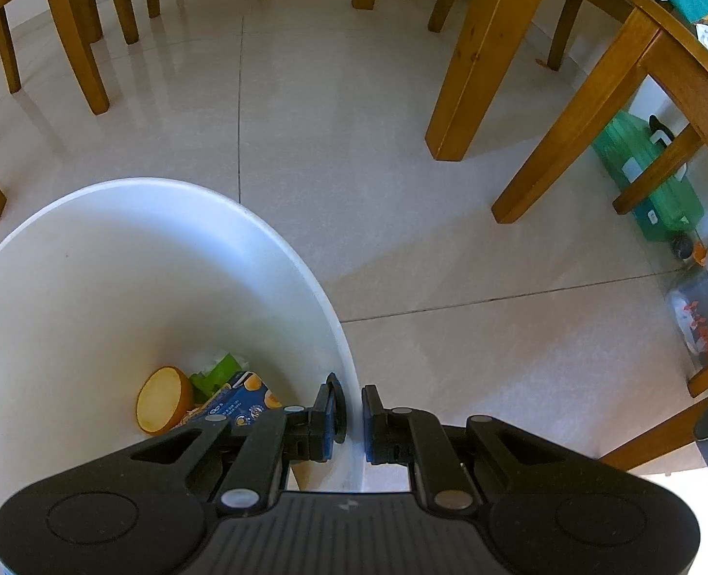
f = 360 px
Of the spot at pixel (521, 374) and the spot at pixel (236, 161), the one sitting further away is the spot at pixel (236, 161).
The distance between the lens and the spot at pixel (407, 203) is 0.535 metres.
Out of the spot at pixel (453, 404) and the spot at pixel (487, 160), closest to the camera is the spot at pixel (453, 404).
Checking the spot at pixel (117, 83) against the spot at pixel (108, 275), the one with less depth is the spot at pixel (108, 275).
A string stretched from the spot at pixel (407, 203) to the spot at pixel (521, 374) would measure 0.302 metres.
